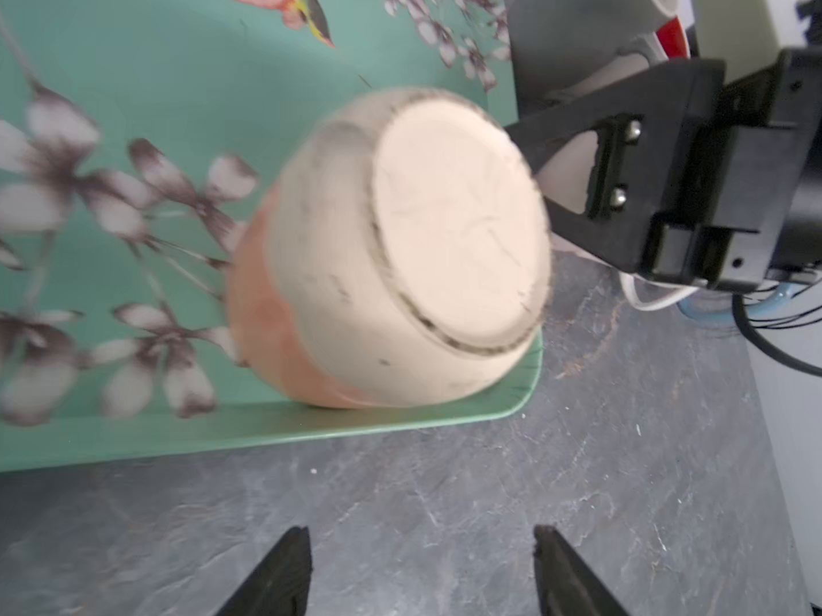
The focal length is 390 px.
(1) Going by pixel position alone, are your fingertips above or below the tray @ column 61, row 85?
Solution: Below
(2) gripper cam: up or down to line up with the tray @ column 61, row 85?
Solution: Up
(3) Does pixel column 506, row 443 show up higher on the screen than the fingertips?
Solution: Yes
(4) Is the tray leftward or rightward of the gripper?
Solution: Left
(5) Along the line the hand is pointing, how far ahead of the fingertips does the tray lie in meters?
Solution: 0.090 meters
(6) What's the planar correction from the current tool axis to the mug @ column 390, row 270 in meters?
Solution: 0.007 meters to the left, 0.059 meters up
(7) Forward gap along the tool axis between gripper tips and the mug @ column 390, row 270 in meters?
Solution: 0.018 meters
